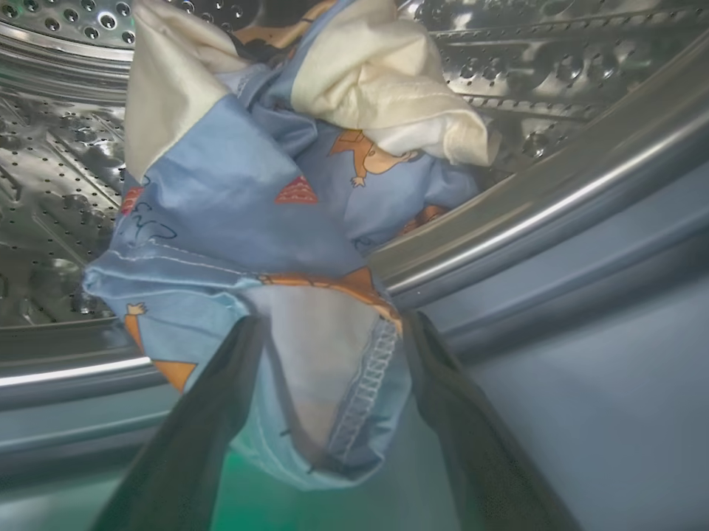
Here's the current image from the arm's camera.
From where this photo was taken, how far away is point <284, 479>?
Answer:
approx. 0.096 meters
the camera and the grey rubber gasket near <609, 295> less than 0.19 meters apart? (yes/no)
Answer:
yes
